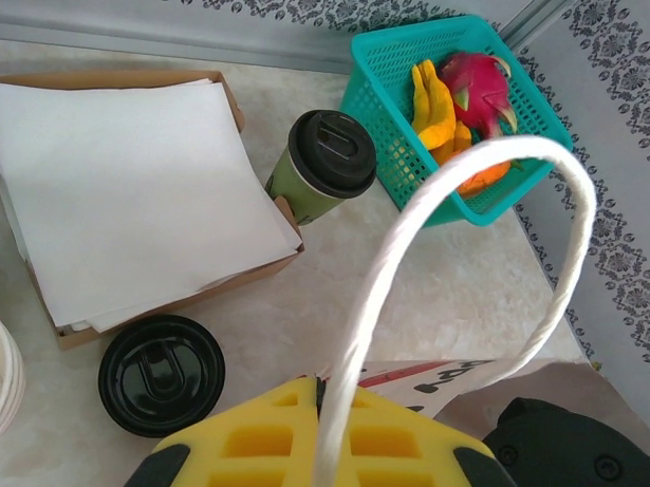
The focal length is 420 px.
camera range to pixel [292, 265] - 44 cm
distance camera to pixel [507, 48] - 66 cm
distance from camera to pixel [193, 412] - 31 cm
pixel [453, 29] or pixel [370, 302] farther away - pixel [453, 29]
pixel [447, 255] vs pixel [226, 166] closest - pixel [226, 166]
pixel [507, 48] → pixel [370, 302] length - 73 cm
